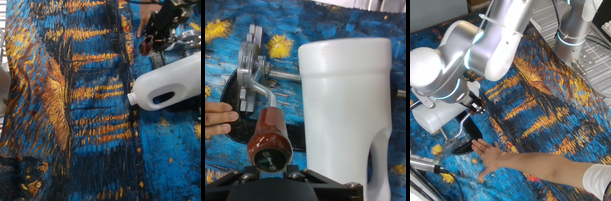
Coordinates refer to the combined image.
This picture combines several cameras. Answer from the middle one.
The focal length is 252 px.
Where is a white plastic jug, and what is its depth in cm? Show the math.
Position in the image: (348, 111)
Endpoints: (304, 119), (391, 119)
Size in the image = 391 - 304 = 87 px
True size ≈ 12.0 cm
Distance = focal length * true size / size in the image = 252 * 12.0 / 87 = 34.8 cm
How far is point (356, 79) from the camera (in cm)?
32.3
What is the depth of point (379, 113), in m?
0.338
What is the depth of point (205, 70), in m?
0.460
